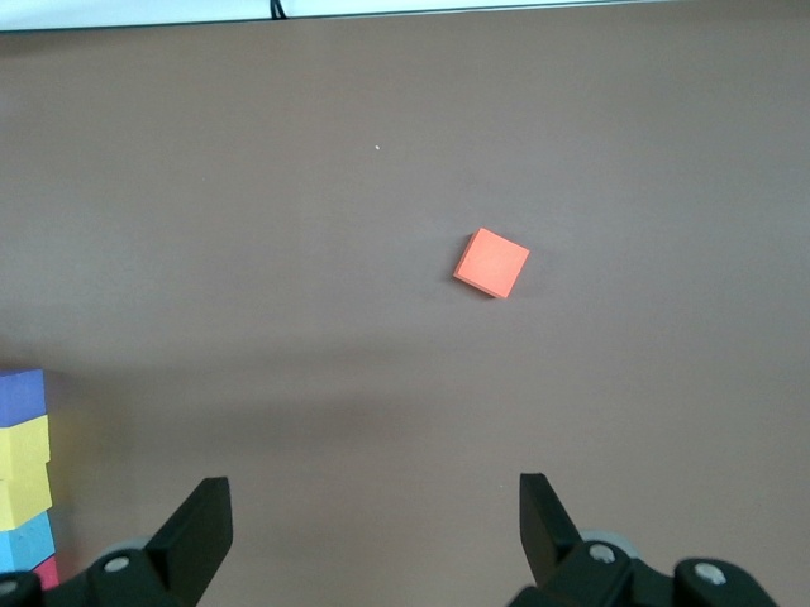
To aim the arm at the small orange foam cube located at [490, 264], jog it 11 cm right and 6 cm up.
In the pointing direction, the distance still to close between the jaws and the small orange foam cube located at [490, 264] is 40 cm.
